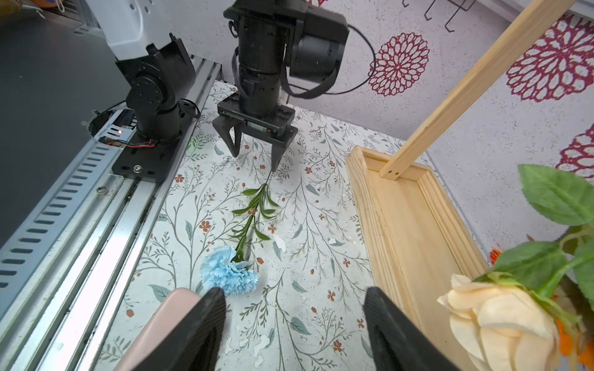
Question: Is it the surface at (400, 190) or the surface at (527, 339) that's farther from the camera?
Answer: The surface at (400, 190)

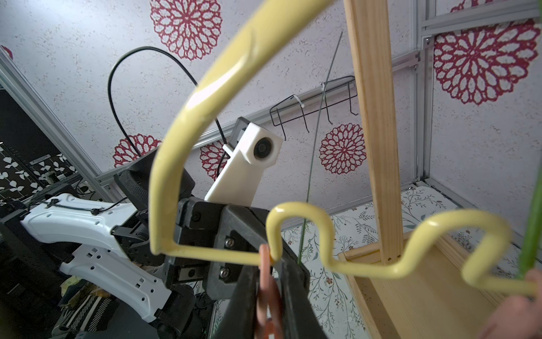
Question: Is it the surface at (256, 240) or the surface at (262, 153) that's farther from the camera?
Answer: The surface at (262, 153)

